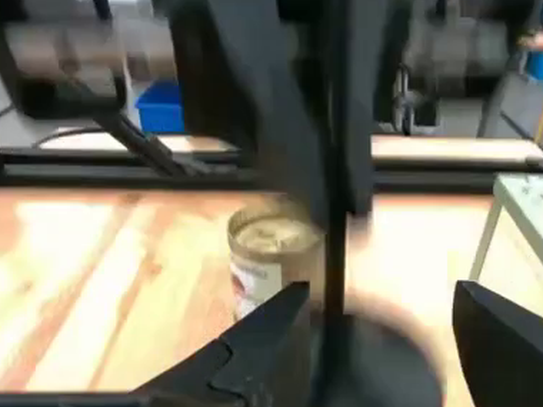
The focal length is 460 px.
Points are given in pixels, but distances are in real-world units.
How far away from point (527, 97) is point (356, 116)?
162.31 inches

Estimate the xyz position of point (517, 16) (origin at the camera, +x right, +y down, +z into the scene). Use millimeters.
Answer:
(92, -70, 162)

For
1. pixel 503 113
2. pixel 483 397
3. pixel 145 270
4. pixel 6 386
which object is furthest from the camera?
pixel 503 113

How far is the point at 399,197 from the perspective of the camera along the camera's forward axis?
21.75 inches

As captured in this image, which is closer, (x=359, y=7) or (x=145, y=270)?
(x=359, y=7)

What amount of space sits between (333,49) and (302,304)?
3.23 inches

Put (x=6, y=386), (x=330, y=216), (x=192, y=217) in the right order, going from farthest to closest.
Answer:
(x=192, y=217), (x=6, y=386), (x=330, y=216)

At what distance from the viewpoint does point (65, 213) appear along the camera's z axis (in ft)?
1.788

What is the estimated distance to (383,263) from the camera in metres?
0.441

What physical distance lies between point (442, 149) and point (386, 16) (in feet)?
1.807

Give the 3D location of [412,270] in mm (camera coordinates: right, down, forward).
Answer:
(137, 65, 430)

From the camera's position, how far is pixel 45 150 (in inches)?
25.26

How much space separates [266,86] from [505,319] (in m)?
0.086

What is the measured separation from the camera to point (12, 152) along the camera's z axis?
2.076ft

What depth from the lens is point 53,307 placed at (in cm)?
41.0

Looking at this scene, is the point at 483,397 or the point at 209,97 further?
the point at 209,97

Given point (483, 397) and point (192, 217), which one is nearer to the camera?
point (483, 397)

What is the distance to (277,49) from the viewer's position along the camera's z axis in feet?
0.438

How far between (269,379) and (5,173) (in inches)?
24.47

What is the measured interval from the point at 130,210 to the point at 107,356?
0.717 feet

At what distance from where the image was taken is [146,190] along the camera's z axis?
587 mm

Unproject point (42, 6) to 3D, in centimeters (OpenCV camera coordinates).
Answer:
(-6.9, -6.0, 15.2)

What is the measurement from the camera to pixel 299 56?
0.530ft
